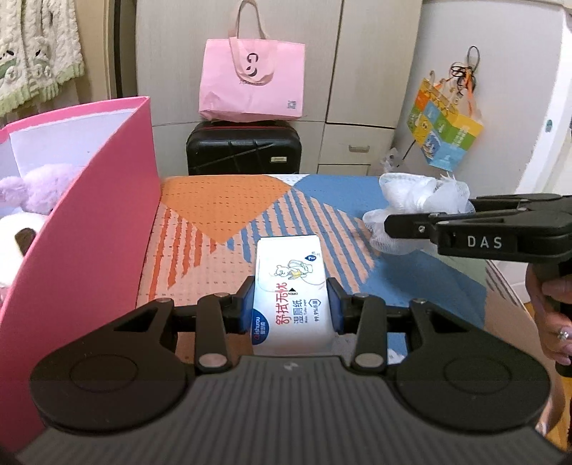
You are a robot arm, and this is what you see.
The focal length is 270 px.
Verify: pixel (389, 41) has smaller depth from the camera than the pink box @ (82, 229). Reply YES or NO.
Answer:
NO
Where along the depth axis is pixel (374, 126), counting from the camera? Roughly is fine.
Answer:
42 inches
Could you estimate how far pixel (504, 135) is from the camera? Roughly is fine.
Answer:
21 inches
Please estimate how far pixel (80, 94) lies from the pink box @ (82, 229). Roughly is fine.
Answer:
45 inches
Estimate the true distance between pixel (374, 126) and pixel (504, 135). Roughly is fine.
Answer:
24 inches
Please tell me whether pixel (320, 267) or pixel (413, 294) is farther from the camera.
Answer:
Pixel (413, 294)
Can you tell how far pixel (80, 94) is from the camera? Roughly is fine.
Answer:
30 inches
